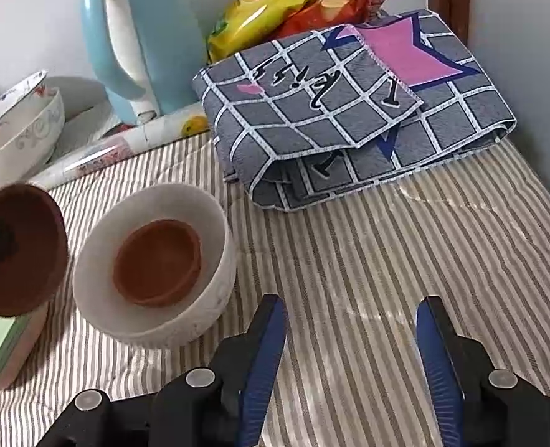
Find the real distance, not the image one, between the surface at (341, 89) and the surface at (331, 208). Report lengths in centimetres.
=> 11.6cm.
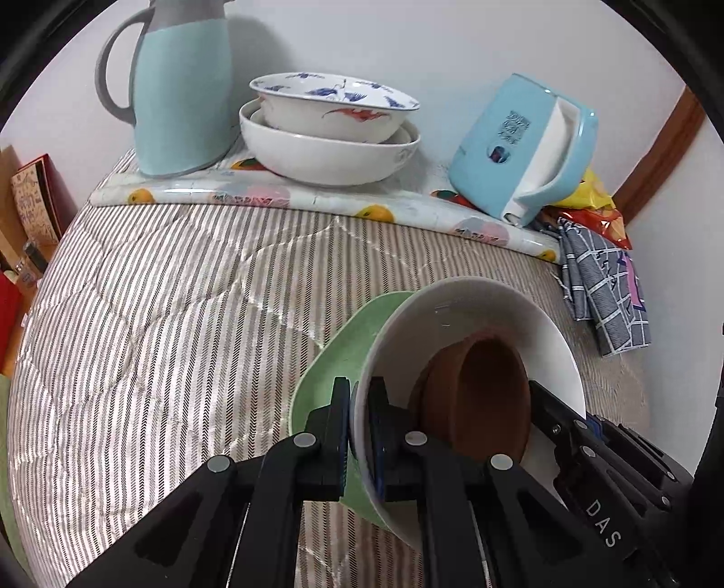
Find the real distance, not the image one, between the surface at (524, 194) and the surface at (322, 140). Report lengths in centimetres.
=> 23.4cm.
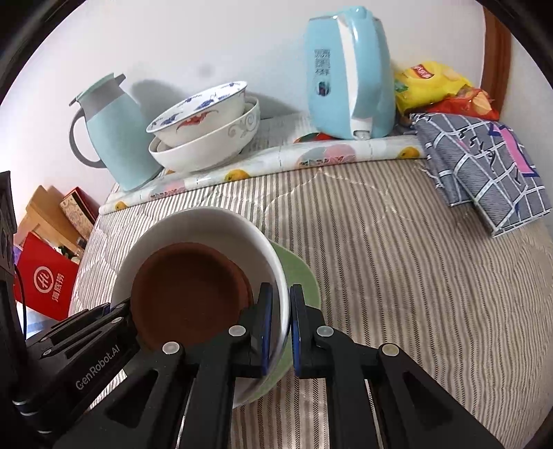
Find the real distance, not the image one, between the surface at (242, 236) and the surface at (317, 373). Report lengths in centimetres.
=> 8.5cm.
